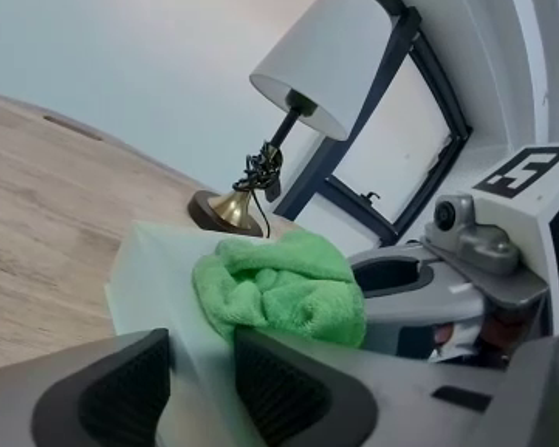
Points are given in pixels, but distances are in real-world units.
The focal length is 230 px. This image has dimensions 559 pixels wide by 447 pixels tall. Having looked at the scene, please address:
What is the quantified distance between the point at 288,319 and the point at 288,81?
0.808ft

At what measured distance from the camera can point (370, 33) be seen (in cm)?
25.1

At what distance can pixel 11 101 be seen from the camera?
20.8 centimetres

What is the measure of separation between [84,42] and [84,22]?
0.07 metres

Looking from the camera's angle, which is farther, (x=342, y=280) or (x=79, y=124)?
(x=79, y=124)

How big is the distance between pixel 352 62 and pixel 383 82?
33.24 inches

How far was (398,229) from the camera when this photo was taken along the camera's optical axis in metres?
1.52

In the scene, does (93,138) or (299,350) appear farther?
(93,138)

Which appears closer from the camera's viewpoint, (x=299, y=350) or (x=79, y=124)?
(x=299, y=350)

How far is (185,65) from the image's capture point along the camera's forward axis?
2.063ft

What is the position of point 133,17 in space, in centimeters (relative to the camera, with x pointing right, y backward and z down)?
(-39.0, -47.7, -65.2)

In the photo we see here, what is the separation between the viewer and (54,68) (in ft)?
1.39

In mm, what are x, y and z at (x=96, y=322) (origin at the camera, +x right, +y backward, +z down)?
(-111, -111, 66)

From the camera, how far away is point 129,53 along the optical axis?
526mm

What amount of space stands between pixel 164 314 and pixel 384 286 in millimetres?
138

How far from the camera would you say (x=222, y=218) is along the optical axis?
0.33 m

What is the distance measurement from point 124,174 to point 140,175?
3.2cm

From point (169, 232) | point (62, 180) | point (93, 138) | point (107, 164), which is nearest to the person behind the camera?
point (169, 232)

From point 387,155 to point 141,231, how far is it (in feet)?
4.24

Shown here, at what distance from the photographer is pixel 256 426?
96 mm

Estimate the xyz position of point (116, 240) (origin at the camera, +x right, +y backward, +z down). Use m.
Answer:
(-0.148, -0.180, 0.017)

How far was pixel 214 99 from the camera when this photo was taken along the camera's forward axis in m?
0.73

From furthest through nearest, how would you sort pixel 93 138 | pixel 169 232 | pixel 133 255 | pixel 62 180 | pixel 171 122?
pixel 171 122, pixel 93 138, pixel 62 180, pixel 169 232, pixel 133 255
